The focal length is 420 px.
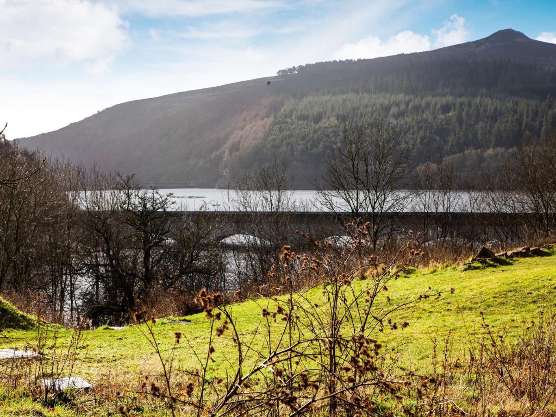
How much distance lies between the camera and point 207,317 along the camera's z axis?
2611mm

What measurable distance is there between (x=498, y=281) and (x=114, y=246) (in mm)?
23783

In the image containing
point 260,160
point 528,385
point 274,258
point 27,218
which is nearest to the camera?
point 528,385

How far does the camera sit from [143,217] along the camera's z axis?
24.2 m

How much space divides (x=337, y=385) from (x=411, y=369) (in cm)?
180

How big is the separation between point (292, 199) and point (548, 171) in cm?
2406

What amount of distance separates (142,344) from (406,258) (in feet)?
24.8

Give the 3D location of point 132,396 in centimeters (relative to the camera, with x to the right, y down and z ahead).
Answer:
(-177, 228, 515)

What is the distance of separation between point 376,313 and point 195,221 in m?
23.5

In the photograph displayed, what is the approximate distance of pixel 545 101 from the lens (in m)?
77.2

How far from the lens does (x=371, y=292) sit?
1090cm

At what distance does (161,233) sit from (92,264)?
4121 millimetres

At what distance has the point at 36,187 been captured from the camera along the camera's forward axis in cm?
2355

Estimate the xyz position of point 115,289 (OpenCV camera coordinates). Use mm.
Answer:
(-9148, 4587, 23969)

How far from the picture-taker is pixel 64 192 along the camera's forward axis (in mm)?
30641

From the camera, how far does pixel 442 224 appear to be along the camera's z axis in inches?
1542

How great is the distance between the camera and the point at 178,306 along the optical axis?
62.3ft

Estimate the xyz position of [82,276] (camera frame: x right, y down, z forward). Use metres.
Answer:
(-11.50, 3.99, 25.00)

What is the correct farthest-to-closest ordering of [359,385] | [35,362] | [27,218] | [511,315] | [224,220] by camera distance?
1. [224,220]
2. [27,218]
3. [511,315]
4. [35,362]
5. [359,385]

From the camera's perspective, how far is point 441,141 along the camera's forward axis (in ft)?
215

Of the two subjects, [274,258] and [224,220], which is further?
[224,220]

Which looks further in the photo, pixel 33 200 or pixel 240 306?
pixel 33 200

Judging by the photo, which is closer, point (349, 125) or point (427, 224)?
point (349, 125)
